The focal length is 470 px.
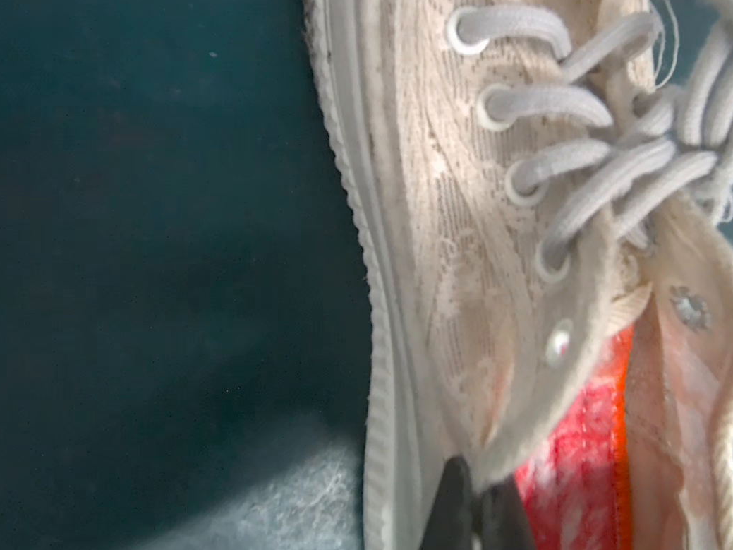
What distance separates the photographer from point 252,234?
13.1 cm

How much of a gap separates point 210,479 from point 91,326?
4.4 centimetres

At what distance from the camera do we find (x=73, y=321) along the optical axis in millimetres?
124

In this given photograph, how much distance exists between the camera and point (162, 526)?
0.130 metres

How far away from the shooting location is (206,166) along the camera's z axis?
0.420 ft

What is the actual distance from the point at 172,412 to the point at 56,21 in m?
0.087

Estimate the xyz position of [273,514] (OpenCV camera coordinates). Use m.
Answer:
(-0.021, 0.057, 0.136)

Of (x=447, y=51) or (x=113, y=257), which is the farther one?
(x=113, y=257)

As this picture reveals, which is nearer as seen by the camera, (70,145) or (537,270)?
(537,270)

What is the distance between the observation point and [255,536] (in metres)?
0.135

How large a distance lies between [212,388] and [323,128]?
6.8 centimetres

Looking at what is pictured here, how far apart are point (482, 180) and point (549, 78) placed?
2.8 cm

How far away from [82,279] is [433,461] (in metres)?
0.086

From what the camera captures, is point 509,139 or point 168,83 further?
point 168,83

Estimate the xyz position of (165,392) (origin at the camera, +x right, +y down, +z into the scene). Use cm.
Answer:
(-4.5, 2.5, 12.9)

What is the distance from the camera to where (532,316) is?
0.089 meters

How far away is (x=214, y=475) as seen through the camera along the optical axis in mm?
132

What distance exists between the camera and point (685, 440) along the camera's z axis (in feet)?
0.274

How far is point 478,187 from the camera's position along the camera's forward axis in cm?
9.7

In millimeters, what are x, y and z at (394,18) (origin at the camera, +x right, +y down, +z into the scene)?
(6, -50, 95)
